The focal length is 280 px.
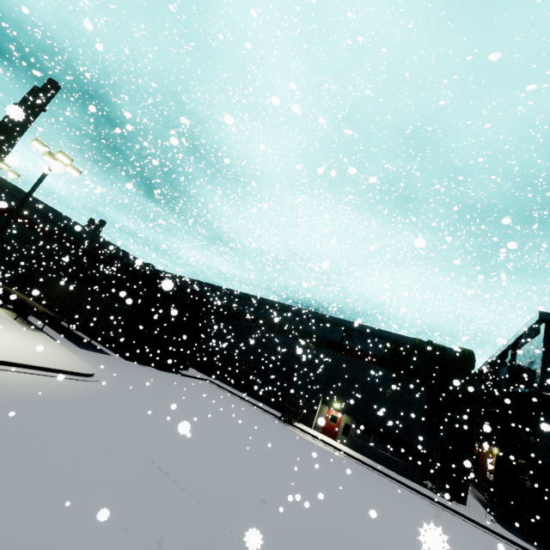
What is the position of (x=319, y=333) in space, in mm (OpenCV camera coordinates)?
(4740, 6305, 29453)

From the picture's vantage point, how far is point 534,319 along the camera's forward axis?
74.4ft

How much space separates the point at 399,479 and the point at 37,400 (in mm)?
22694

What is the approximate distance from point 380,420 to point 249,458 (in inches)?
613

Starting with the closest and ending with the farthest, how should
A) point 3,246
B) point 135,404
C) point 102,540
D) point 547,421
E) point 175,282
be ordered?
1. point 102,540
2. point 135,404
3. point 547,421
4. point 3,246
5. point 175,282

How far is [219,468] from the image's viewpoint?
10.5 meters

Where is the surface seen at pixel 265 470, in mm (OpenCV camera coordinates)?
(-400, 8659, 12180)

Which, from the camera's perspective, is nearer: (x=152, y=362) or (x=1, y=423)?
(x=1, y=423)

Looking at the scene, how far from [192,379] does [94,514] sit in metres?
22.6

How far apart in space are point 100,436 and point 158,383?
11.2m

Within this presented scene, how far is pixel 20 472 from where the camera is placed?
6.21m

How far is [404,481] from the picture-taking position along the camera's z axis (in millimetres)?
19938

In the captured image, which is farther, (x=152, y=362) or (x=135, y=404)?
(x=152, y=362)

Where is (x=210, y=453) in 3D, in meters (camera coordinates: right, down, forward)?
(-2.69, 7.50, 11.56)

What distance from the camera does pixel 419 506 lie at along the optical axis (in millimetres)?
16406

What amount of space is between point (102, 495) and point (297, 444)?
15.1 meters

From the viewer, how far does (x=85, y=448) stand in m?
8.20

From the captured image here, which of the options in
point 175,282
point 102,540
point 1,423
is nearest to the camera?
point 102,540

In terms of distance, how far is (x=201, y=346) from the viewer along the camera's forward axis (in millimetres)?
35625

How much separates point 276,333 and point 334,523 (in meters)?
22.1

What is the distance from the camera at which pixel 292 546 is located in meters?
7.64

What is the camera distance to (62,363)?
14.3 meters
